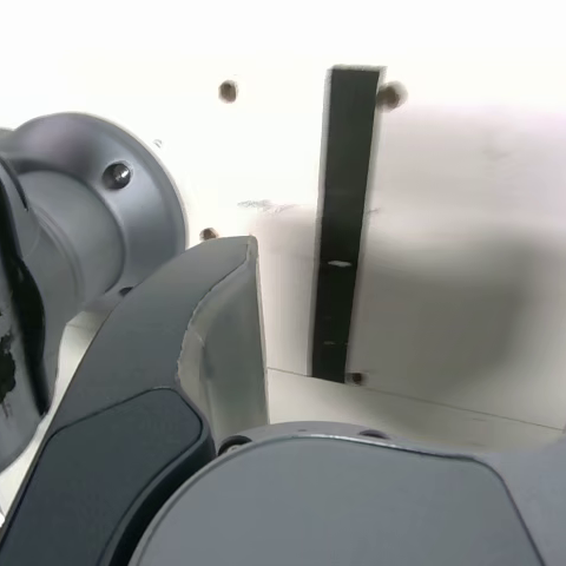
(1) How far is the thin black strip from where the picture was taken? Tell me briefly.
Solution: Depth: 176 millimetres.
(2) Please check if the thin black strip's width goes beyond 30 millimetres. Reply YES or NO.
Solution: NO
